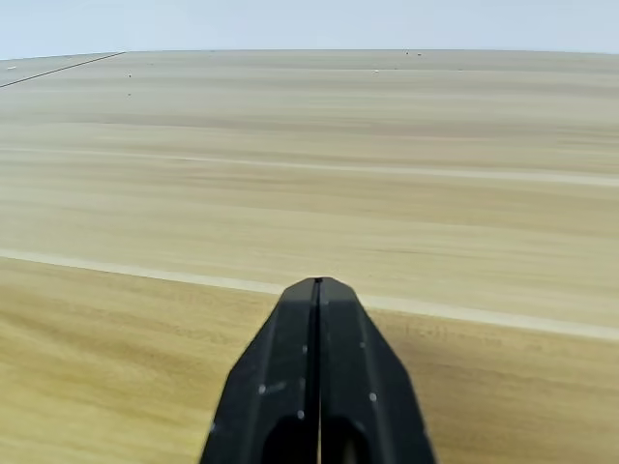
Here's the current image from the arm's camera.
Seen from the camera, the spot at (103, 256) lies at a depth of 162 mm.
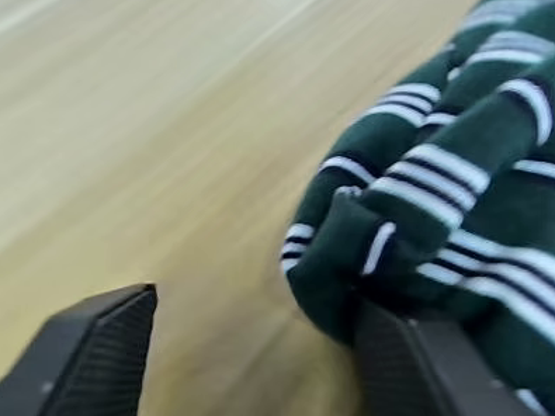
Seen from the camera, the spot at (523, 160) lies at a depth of 95 mm.
